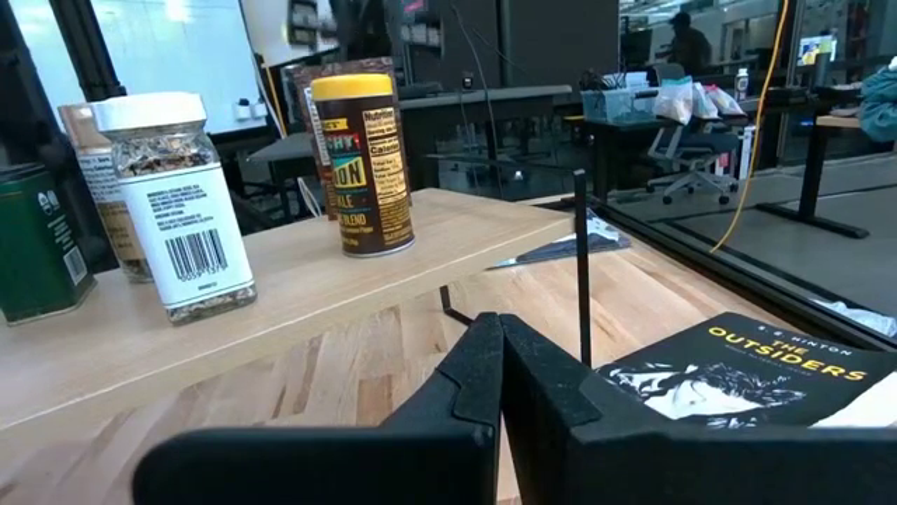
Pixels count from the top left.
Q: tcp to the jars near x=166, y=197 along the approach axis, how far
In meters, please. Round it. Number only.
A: 0.12
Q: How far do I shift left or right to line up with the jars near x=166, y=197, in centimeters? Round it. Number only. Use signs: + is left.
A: +15
